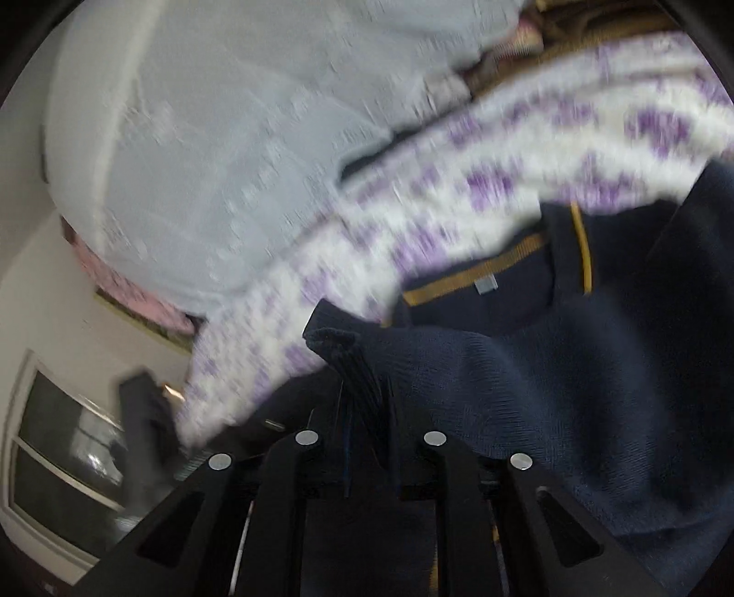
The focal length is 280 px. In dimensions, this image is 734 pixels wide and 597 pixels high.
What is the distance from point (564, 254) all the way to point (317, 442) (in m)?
0.153

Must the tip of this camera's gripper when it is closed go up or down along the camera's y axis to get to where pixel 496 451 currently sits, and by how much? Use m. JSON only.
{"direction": "down", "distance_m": 0.027}

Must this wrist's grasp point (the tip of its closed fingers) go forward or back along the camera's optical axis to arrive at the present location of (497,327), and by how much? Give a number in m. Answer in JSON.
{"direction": "forward", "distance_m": 0.022}

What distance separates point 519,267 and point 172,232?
81.1cm

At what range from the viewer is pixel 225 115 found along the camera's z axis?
39.1 centimetres

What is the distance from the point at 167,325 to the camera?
129.4cm

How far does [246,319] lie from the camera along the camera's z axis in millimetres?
589

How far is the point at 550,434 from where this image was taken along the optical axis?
9.4cm

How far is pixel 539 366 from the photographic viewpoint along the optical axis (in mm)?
116

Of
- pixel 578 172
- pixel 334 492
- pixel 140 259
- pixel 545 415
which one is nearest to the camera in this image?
pixel 334 492

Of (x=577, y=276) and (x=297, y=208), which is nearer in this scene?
(x=577, y=276)

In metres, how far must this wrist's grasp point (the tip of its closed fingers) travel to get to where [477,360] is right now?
0.059

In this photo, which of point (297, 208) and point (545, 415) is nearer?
point (545, 415)

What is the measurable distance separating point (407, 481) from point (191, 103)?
653mm

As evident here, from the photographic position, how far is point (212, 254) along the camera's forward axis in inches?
26.92

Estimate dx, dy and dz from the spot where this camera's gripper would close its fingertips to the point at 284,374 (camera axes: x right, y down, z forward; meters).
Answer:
(-0.099, 0.035, 0.183)

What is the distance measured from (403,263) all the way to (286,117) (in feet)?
1.236

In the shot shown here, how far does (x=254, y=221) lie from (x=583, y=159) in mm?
624

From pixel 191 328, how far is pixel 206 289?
0.666 metres

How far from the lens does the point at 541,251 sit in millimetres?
147

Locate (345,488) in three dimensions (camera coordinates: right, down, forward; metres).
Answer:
(-0.006, 0.048, 0.066)

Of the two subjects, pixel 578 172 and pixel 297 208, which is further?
pixel 297 208

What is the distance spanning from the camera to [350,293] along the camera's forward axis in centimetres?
30.9

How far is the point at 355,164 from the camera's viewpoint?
1.524 feet

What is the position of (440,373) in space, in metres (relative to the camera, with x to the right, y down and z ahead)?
(0.040, 0.034, 0.155)

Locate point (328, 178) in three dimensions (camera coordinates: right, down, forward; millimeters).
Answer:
(-78, -255, 495)

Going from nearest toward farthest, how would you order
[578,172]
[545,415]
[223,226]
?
1. [545,415]
2. [578,172]
3. [223,226]
